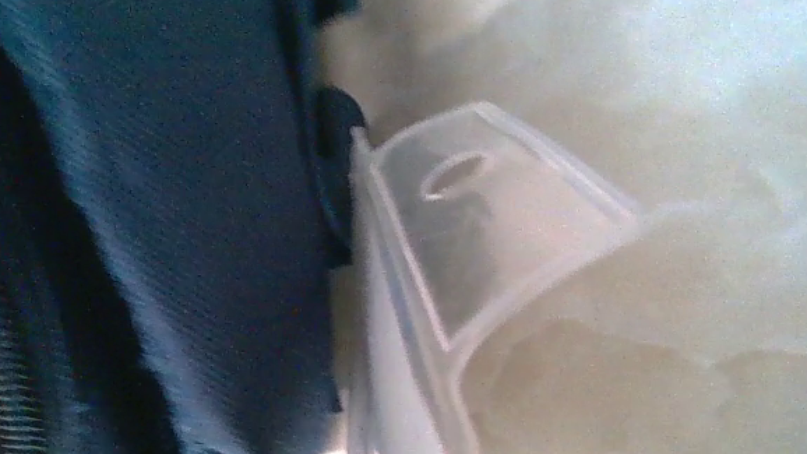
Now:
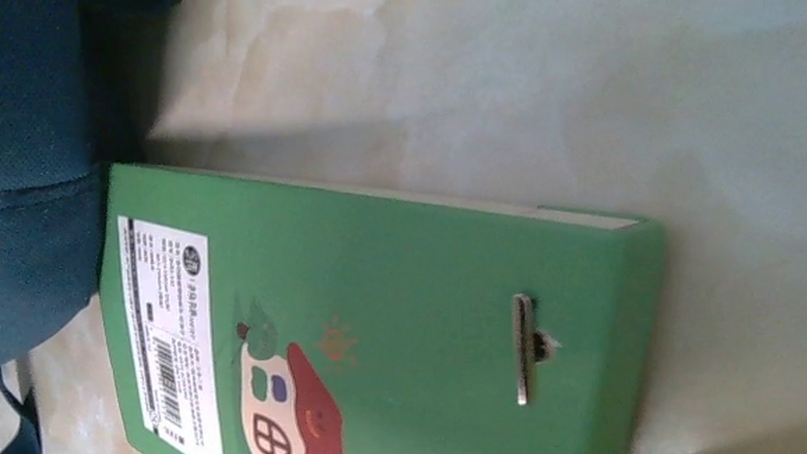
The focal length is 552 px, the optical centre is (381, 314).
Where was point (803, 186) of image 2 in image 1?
out of view
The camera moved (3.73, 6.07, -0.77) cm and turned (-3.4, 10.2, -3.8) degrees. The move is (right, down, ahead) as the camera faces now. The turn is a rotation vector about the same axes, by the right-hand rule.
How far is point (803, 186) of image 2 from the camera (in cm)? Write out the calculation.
Match in image 1: out of view, so can't triangulate
Depth ≈ 6.6 cm
